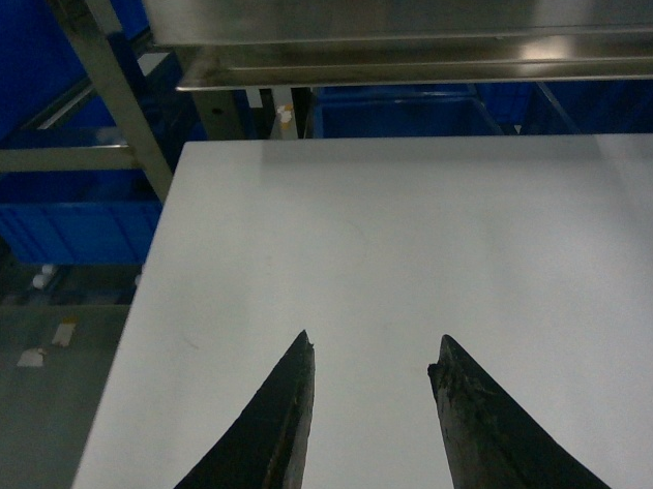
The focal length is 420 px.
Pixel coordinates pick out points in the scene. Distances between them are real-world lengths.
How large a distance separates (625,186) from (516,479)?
385mm

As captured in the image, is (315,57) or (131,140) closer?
(315,57)

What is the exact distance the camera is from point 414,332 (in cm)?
28.8

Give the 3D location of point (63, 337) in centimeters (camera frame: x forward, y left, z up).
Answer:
(122.2, 77.3, -27.5)

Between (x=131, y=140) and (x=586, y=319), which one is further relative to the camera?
(x=131, y=140)

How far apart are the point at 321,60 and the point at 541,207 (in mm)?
219

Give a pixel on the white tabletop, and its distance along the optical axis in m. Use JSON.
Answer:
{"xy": [411, 236], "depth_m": 0.336}

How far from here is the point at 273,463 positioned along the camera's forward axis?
0.201 feet

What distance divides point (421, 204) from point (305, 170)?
11.2 centimetres

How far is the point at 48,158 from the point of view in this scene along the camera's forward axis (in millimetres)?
529

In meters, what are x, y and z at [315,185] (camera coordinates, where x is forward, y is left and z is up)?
(0.375, 0.010, 0.053)

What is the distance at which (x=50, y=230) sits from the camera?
86.6cm

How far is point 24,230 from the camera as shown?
87.1cm

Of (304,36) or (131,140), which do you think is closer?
(304,36)

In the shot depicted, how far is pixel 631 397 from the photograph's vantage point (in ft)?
0.833

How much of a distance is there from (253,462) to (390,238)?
28.5 cm

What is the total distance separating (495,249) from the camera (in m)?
0.324

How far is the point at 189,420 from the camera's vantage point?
0.264m
